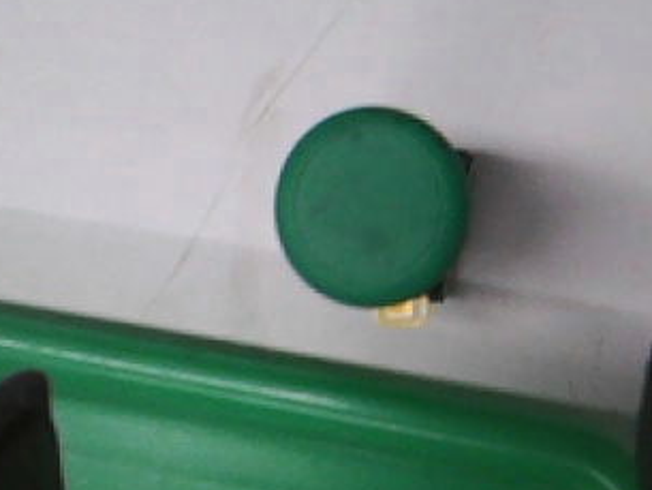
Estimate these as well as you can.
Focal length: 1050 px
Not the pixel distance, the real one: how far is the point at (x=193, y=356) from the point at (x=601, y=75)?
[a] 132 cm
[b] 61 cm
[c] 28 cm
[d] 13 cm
[d] 13 cm

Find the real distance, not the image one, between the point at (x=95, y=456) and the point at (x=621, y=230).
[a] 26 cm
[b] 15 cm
[b] 15 cm

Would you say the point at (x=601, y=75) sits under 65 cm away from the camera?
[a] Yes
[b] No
[a] Yes

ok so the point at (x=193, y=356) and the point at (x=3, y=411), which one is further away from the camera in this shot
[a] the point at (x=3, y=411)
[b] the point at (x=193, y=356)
[b] the point at (x=193, y=356)

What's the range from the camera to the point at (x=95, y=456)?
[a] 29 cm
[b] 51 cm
[a] 29 cm

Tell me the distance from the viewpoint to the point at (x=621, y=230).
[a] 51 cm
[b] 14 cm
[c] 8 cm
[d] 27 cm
[d] 27 cm

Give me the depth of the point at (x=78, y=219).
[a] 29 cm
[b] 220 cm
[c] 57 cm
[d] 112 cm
[a] 29 cm

